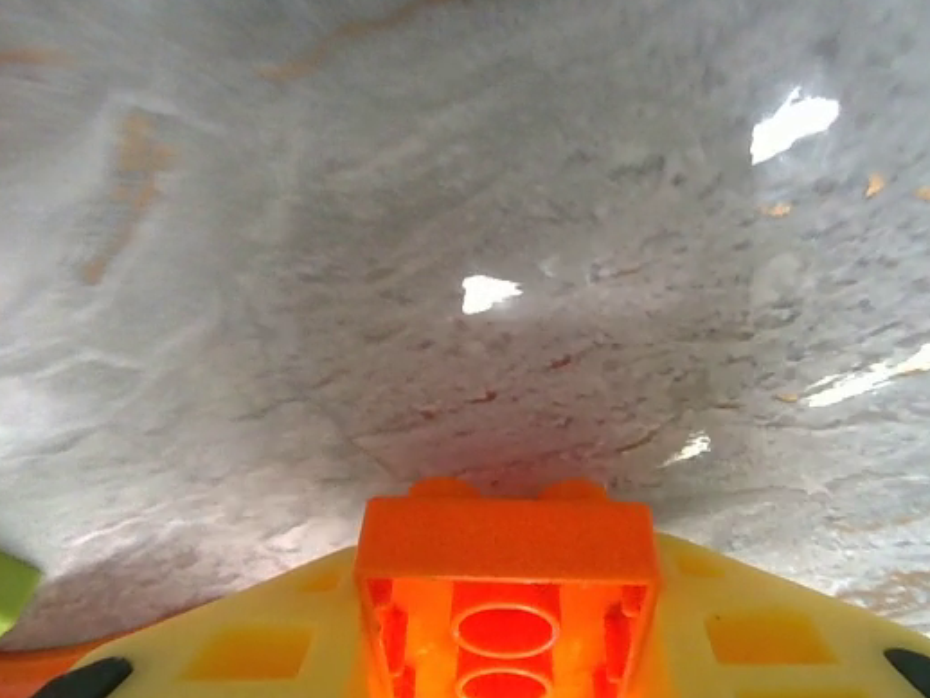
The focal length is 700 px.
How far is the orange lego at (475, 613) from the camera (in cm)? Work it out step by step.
Actual span ~ 3.1 cm
Edge pixels: (364, 613), (650, 613)
Apparent span = 650 - 364 = 286 px
Depth = focal length * actual span / apparent span = 700 * 3.1 / 286 = 7.6 cm
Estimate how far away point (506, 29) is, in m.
0.062
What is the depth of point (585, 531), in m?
0.077
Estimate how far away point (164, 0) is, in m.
0.061
